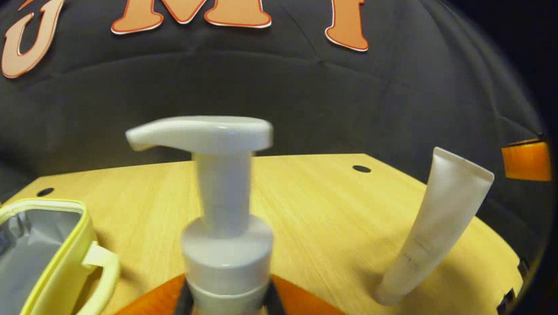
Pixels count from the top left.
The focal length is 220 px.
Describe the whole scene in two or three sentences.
A white pump dispenser is in the foreground, in front of a light wooden table with a white tube on the right and an open yellow-edged bag or case with a gray lining on the left. Behind the table is a dark fabric-like backdrop with large orange letters along the top. Orange parts are visible at the bottom of the view, around the dispenser.
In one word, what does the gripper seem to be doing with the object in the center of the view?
Holding
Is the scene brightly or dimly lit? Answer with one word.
Brightly
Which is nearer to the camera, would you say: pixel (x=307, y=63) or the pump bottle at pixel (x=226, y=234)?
pump bottle at pixel (x=226, y=234)
